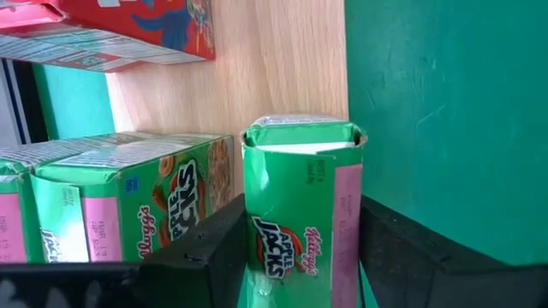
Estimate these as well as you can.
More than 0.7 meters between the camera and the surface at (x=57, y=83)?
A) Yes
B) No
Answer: B
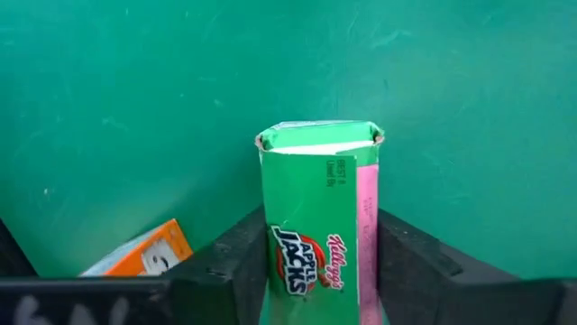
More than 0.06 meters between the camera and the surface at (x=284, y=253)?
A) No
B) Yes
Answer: B
